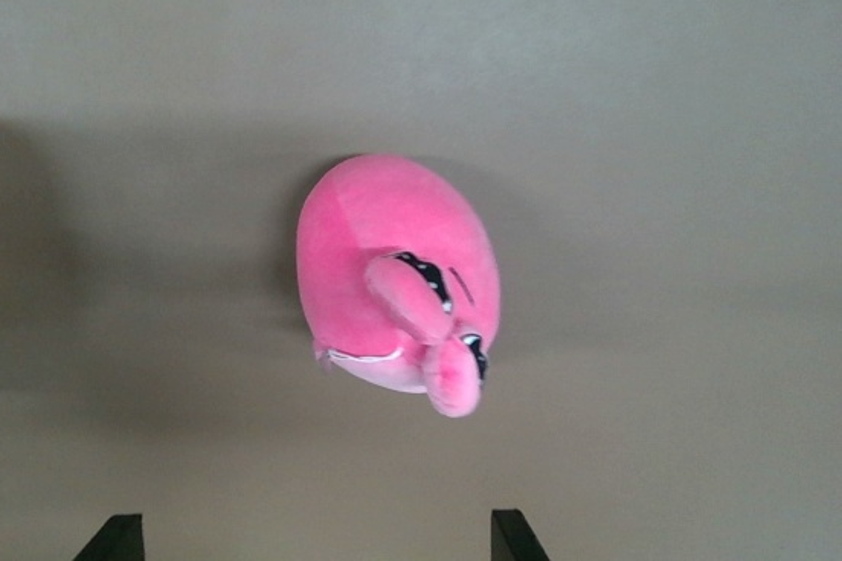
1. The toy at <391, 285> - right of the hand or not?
yep
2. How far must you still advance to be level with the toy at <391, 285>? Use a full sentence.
The toy at <391, 285> lies ahead of the gripper tips, along the gripper axis, by 0.177 metres.
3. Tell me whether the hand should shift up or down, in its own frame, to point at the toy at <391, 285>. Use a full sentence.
To aim directly at the toy at <391, 285>, the end effector must shift, in its own frame, up.
